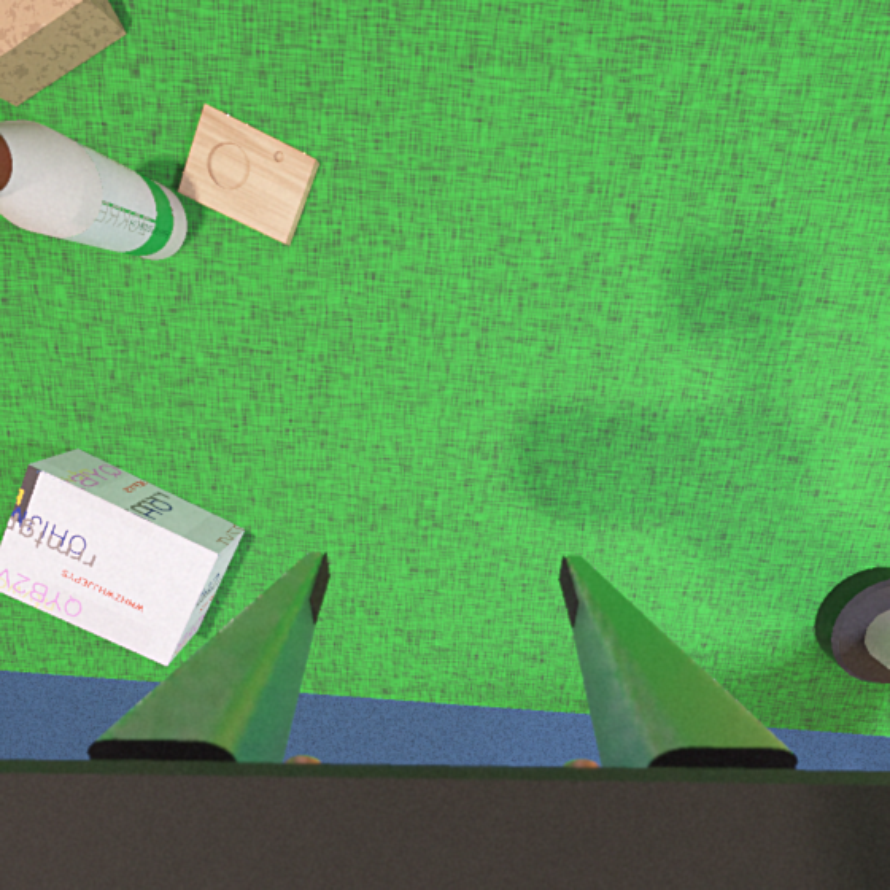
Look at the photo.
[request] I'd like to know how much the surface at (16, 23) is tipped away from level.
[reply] 0°
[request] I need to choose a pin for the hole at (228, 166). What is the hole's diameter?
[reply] 3 cm
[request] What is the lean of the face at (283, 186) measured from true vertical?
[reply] 90°
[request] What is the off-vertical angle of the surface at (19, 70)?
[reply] 0°
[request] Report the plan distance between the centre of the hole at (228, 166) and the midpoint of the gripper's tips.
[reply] 21 cm
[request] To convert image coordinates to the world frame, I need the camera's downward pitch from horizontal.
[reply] 77°
